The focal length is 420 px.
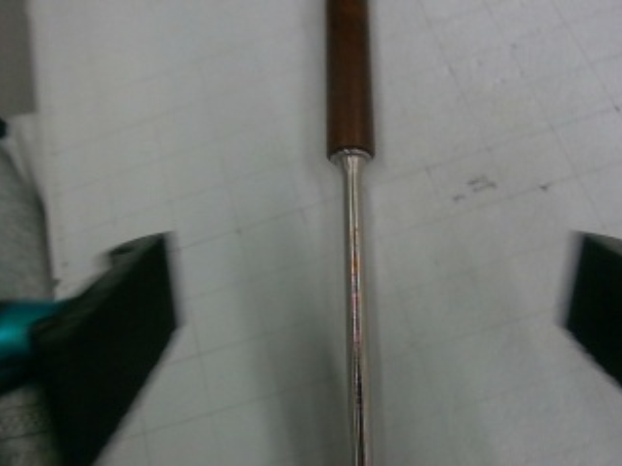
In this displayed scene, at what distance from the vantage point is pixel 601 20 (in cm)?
15.4

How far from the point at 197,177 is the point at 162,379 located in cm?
7.5

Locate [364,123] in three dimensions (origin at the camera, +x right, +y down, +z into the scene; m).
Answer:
(0.019, -0.039, 0.149)

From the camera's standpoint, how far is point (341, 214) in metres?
0.150

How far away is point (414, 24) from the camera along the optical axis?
0.167 metres

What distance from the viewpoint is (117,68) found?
18.6 centimetres

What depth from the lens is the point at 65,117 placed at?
0.184 metres

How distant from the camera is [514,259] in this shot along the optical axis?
0.135 m

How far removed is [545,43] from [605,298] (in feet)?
0.394

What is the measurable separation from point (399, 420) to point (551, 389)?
0.046 metres

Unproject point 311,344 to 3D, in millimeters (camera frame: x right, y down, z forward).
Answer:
(0, 37, 141)

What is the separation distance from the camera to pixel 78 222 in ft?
0.555

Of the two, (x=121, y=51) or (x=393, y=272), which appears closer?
(x=393, y=272)

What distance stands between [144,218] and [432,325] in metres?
0.113

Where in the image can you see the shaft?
(354, 292)

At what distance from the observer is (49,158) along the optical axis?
180 mm

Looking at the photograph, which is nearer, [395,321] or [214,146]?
[395,321]

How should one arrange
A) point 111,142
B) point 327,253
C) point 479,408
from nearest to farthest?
point 479,408 → point 327,253 → point 111,142
